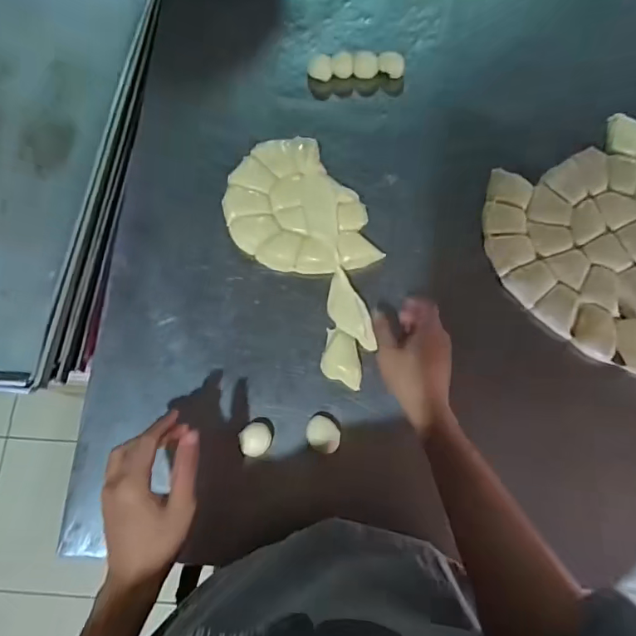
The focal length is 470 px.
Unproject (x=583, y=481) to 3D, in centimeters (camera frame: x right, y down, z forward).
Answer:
(36.5, 22.6, 64.5)

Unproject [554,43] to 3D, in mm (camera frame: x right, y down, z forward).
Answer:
(367, -427, 728)

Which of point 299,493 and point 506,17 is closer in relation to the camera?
point 299,493

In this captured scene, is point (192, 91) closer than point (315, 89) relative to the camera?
No

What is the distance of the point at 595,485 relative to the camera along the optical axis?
2.064ft

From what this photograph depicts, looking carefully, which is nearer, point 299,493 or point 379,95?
point 299,493

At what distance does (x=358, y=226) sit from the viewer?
2.059 feet

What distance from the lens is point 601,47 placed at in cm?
69.0

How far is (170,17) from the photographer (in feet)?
2.491

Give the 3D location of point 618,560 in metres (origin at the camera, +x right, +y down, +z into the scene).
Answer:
(0.374, 0.302, 0.583)

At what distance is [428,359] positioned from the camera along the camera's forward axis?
0.497 m

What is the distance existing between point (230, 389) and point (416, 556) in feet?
0.902

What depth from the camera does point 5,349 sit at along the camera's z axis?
22.87 inches

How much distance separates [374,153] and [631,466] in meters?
0.530

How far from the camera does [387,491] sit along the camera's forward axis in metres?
0.582

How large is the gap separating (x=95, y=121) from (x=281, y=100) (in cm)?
27.6

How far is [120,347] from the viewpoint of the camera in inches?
22.90

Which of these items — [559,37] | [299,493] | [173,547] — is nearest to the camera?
[173,547]

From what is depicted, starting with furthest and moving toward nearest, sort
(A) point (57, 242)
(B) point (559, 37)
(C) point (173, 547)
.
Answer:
(B) point (559, 37) → (A) point (57, 242) → (C) point (173, 547)

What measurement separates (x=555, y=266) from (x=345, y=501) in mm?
402

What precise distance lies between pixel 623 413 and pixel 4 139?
0.943 m

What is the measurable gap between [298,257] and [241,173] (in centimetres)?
15.1

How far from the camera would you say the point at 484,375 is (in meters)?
0.789
